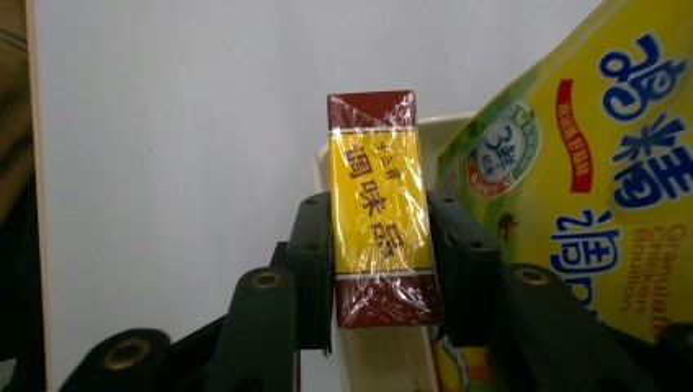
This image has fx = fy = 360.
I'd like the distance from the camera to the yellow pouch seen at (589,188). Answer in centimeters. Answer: 10.2
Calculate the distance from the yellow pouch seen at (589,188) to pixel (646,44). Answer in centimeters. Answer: 4.0
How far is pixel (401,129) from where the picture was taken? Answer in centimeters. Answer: 10.0
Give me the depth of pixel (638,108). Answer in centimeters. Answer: 9.3
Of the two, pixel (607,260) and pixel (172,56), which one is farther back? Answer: pixel (172,56)
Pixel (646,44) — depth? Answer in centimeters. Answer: 9.3
